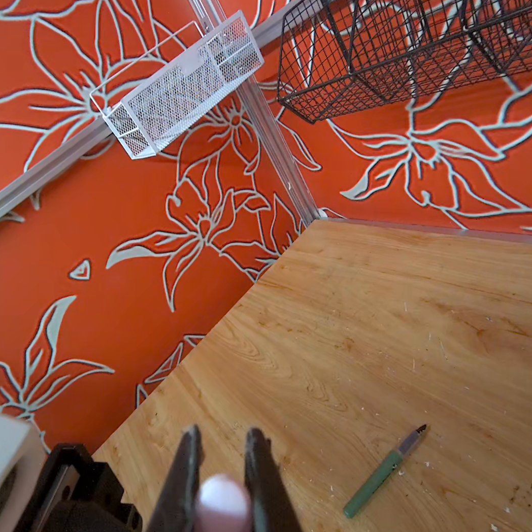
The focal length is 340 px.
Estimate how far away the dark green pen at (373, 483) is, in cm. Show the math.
Physical span ~ 12.1 cm
Opposite edges: (346, 516), (423, 425)
Apparent span = sqrt((423 - 346)**2 + (516 - 425)**2) = 119 px
Depth = focal length * physical span / apparent span = 340 * 12.1 / 119 = 34.6 cm
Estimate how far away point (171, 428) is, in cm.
57.8
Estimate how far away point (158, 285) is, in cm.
70.9
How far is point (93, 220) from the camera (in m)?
0.632
